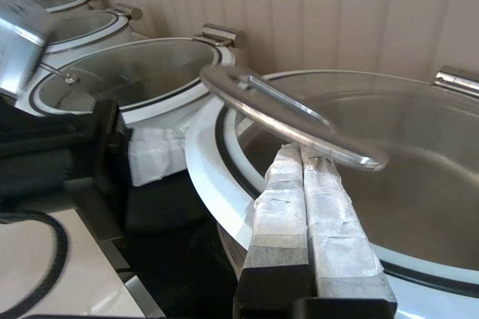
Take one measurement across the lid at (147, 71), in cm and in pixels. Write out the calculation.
Actual size ≈ 28.8 cm
Endpoints: (30, 101), (219, 54)
Size in the image = √((219 − 30)² + (101 − 54)²) = 195 px
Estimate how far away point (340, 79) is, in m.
0.32
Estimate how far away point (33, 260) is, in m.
0.34
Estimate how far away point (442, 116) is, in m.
0.30
